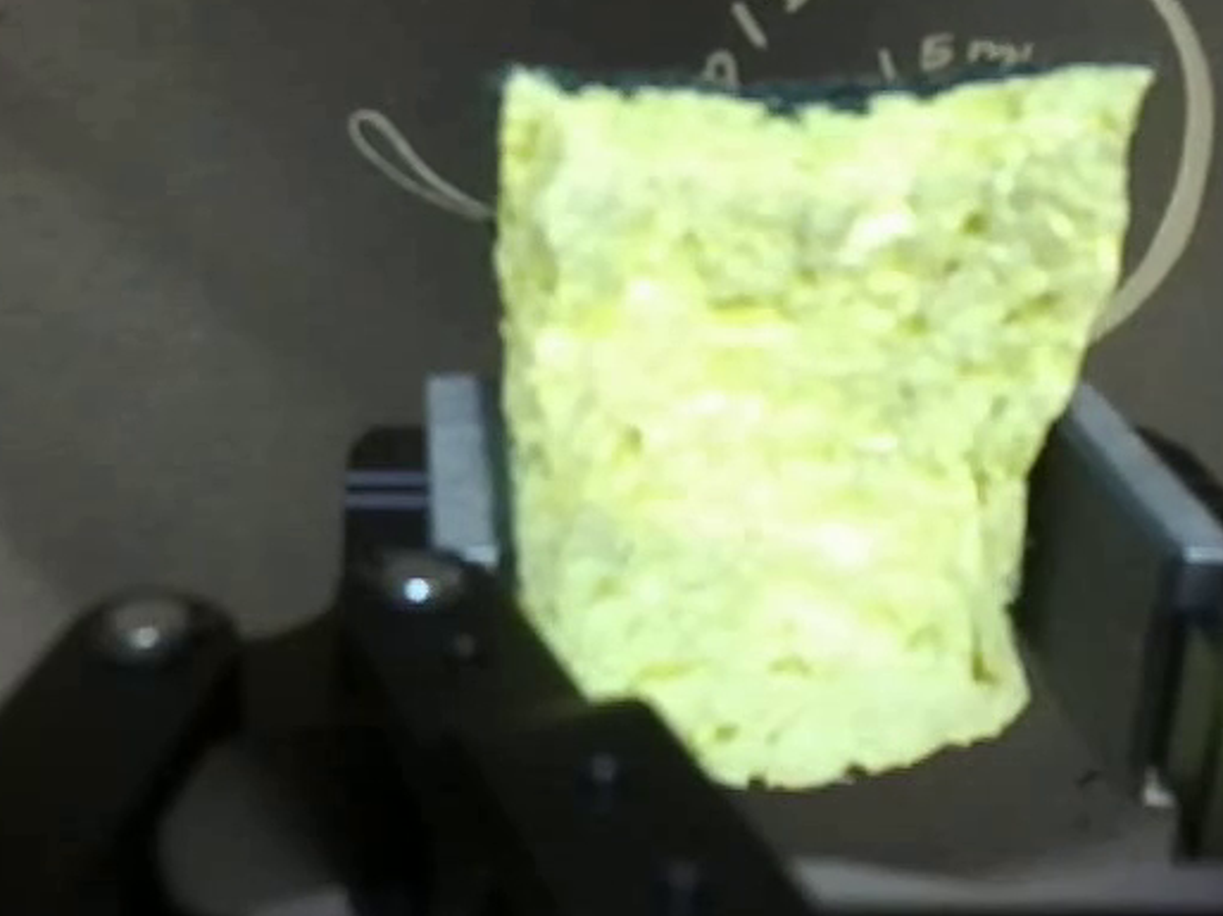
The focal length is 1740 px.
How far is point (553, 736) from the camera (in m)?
0.10
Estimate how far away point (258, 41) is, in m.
0.18
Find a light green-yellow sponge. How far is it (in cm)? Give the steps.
Position in the image: (807, 281)
Edges: (822, 106), (830, 779)
Span in pixels = √((830 − 822)² + (779 − 106)²) = 673 px
Real span ≈ 6.0 cm
Depth = focal length × real span / span in pixels = 1740 × 6.0 / 673 = 15.5 cm
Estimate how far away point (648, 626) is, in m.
0.15
